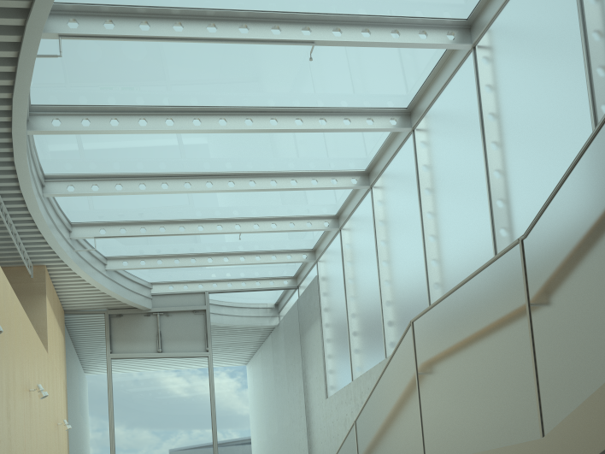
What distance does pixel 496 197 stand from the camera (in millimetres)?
7310

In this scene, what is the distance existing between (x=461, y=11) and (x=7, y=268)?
7708 mm

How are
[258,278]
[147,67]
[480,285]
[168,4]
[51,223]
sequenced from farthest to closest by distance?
1. [258,278]
2. [51,223]
3. [147,67]
4. [168,4]
5. [480,285]

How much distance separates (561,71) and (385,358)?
192 inches

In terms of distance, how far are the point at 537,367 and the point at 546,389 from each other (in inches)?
5.1

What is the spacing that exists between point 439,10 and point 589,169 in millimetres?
4973

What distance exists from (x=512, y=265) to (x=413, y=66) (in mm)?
5294

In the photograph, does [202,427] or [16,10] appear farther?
[202,427]

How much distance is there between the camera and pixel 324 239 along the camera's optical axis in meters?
13.7

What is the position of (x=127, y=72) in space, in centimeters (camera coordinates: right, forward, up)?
(-175, 814, 148)

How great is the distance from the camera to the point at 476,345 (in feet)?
13.4

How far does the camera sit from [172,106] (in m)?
8.86

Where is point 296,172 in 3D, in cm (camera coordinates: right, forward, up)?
(-8, 1087, 72)

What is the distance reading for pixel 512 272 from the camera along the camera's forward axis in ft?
12.3

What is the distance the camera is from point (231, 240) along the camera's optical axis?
43.6 ft

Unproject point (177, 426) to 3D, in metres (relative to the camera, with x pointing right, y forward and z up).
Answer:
(-2.52, 14.13, -3.88)

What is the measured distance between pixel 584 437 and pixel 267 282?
507 inches

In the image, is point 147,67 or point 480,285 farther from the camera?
point 147,67

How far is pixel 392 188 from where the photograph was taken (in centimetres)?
1025

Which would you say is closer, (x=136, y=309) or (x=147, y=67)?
(x=147, y=67)

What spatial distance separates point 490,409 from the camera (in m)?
3.85

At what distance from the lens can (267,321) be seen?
15376mm

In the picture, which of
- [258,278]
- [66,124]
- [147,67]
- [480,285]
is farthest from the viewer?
[258,278]
